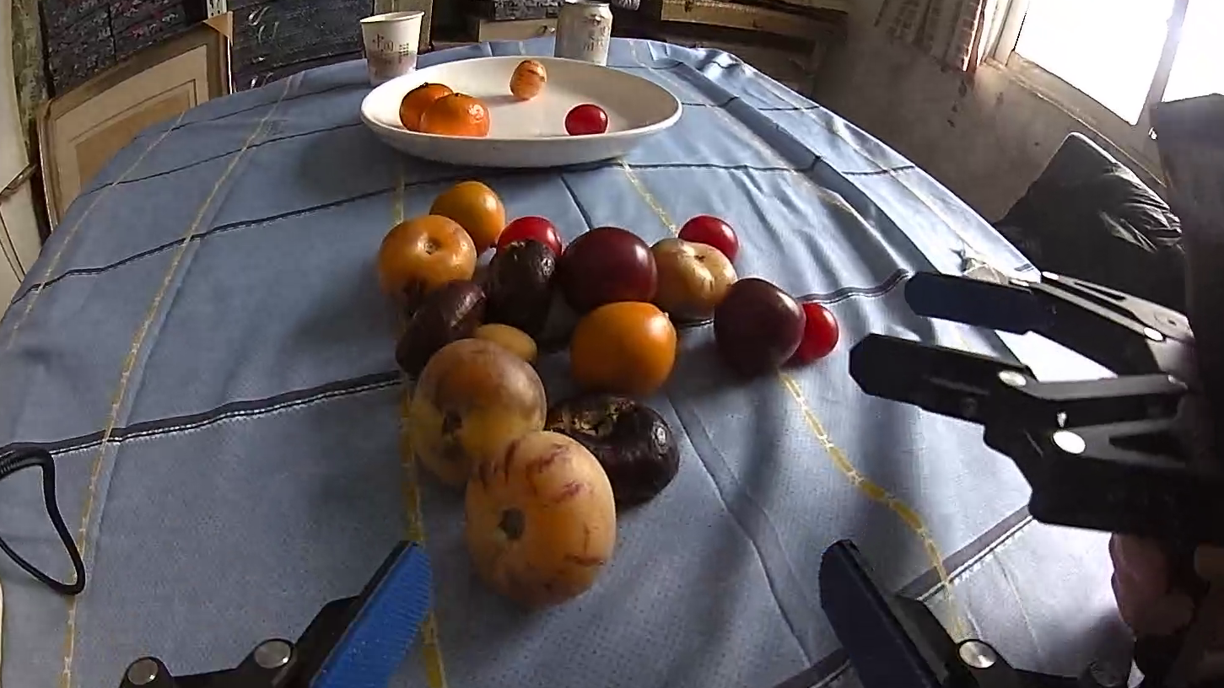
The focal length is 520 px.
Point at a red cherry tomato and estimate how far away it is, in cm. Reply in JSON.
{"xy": [704, 231], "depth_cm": 25.3}
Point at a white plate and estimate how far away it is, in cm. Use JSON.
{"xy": [624, 94], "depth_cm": 41.4}
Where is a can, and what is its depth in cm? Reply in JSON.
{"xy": [582, 21], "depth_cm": 47.8}
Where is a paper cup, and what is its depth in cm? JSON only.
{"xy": [390, 33], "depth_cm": 40.1}
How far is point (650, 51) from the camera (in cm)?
62.3
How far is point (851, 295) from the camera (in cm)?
27.8
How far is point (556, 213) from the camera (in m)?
0.289
